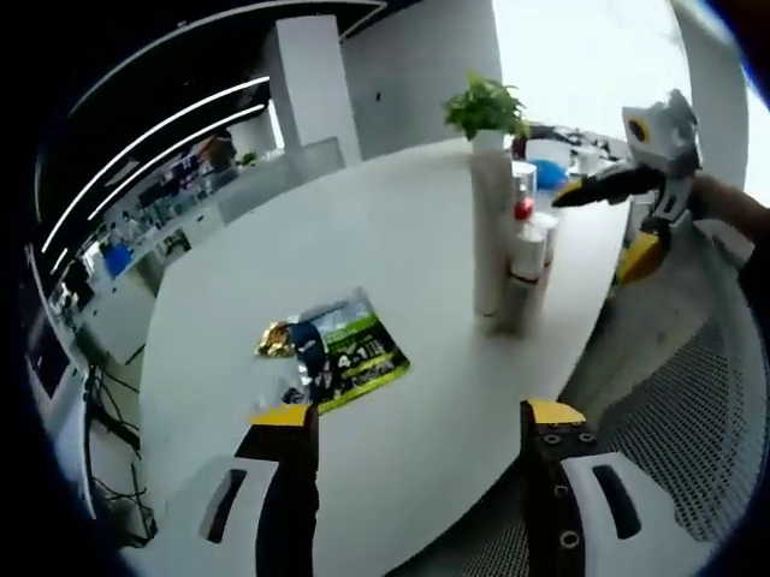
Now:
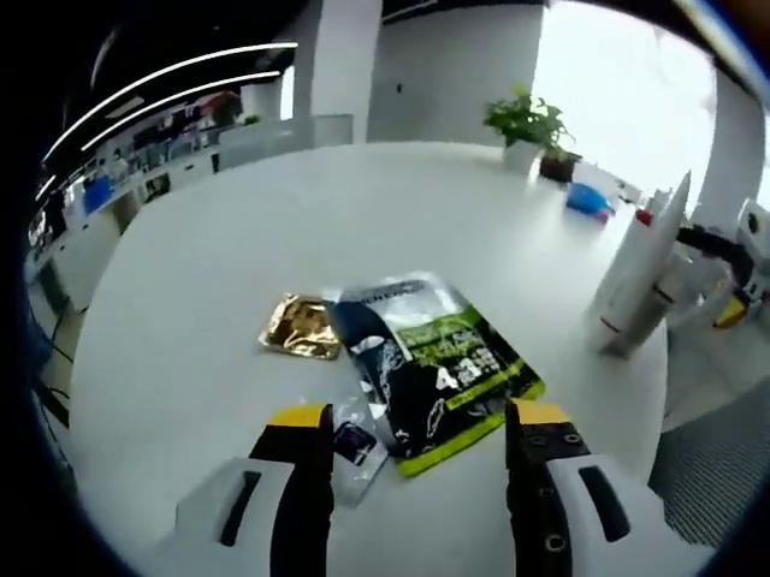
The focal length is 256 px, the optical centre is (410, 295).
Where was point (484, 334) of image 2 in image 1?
[376, 332]
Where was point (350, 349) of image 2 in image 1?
[298, 349]
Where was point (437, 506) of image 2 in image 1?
[326, 434]
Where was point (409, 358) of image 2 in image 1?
[327, 351]
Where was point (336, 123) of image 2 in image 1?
[323, 149]
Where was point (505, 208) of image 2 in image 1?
[447, 211]
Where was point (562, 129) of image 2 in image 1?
[520, 106]
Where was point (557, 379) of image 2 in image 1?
[427, 358]
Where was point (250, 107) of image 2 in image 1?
[244, 145]
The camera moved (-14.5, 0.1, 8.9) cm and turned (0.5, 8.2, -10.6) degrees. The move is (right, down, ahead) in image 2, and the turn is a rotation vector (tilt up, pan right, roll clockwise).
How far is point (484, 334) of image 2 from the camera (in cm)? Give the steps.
Same point in image 1: (376, 332)
Lens distortion: small
Without the rotation = (376, 332) rotated by (-0.5, -8.2, 10.6) degrees = (331, 325)
Disparity in x = 331 - 484 = -153 px
Pixels from centre = 331 - 410 = -79 px
Depth = (focal length * move right - pixels from centre * move ahead) / disparity = (256 * (-14.5) - (-79) * 8.9) / (-153) = (-3712 - (-703.1)) / (-153) = -3008.9 / (-153) = 19.7 cm
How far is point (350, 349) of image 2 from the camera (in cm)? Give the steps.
Same point in image 1: (298, 349)
Lens distortion: too large to triangulate
Depth by eye: about 17.3 cm
